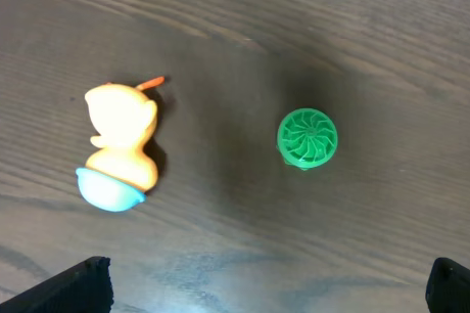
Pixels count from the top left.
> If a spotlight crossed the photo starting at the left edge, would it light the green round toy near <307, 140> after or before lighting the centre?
after
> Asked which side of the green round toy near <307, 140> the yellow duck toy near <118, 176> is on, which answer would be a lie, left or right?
right
